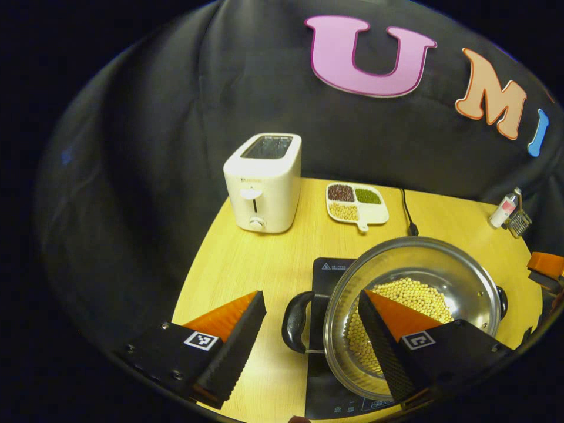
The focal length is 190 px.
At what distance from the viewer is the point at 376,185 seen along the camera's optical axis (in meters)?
0.477

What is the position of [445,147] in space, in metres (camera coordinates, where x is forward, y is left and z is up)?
(0.329, -0.425, 0.205)

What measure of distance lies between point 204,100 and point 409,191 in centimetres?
66.6

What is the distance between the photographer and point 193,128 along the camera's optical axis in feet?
1.569

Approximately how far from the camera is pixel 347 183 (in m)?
0.507

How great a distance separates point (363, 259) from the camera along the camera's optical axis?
0.180 metres

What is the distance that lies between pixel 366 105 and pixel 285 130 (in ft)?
0.711

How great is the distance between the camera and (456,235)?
0.948ft

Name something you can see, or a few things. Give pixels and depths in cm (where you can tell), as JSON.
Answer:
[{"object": "pot", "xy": [415, 305]}, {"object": "induction cooktop", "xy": [326, 276], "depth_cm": 24.6}]

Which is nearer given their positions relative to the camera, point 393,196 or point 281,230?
point 281,230

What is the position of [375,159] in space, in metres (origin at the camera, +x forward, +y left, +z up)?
(0.439, -0.243, 0.162)

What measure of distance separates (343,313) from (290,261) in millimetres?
145

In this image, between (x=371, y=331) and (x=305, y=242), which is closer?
(x=371, y=331)

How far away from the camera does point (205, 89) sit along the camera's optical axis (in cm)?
38.7

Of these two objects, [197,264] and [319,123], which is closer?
[197,264]

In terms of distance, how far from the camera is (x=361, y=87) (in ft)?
1.014

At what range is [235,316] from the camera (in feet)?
0.321

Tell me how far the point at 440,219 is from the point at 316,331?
1.360ft
